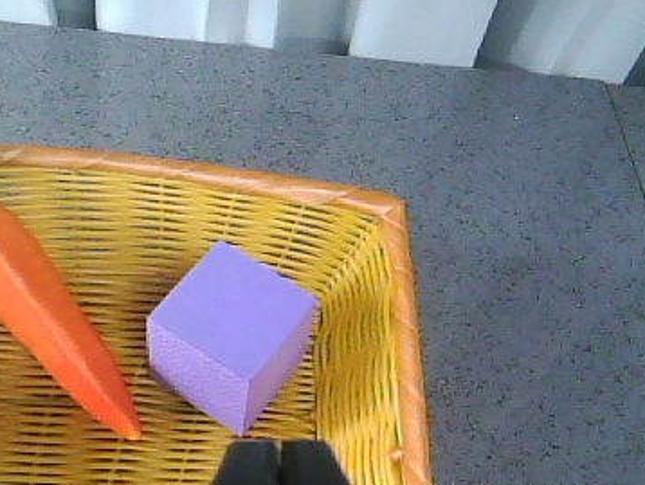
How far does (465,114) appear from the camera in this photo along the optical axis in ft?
2.108

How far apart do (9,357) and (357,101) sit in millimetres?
304

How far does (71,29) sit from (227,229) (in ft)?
0.765

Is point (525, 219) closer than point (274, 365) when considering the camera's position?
No

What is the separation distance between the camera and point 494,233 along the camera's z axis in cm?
58.0

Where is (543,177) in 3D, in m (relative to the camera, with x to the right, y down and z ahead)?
(0.150, -0.044, 0.619)

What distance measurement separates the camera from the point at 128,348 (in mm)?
465

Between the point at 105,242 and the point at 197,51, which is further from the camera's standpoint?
the point at 197,51

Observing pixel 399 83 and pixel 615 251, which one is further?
pixel 399 83

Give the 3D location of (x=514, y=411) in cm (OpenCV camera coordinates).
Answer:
(10.7, 9.5, 50.0)

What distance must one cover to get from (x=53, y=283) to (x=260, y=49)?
27.9 centimetres

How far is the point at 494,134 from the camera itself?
63.6 centimetres

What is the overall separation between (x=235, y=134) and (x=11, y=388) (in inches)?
9.18

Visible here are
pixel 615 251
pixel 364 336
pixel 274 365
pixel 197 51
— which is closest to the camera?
pixel 274 365

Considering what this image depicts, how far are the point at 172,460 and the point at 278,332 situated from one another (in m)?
0.087

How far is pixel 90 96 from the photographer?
59.0 centimetres

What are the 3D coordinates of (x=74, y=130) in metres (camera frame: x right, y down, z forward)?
(-0.159, -0.072, 0.569)

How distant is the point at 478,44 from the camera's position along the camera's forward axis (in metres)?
0.659

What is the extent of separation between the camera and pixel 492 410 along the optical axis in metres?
0.498

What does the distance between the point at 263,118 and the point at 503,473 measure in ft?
0.921

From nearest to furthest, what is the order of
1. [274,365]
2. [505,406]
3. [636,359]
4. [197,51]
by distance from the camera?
1. [274,365]
2. [505,406]
3. [636,359]
4. [197,51]

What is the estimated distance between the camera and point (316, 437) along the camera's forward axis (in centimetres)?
45.4

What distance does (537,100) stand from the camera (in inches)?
26.22
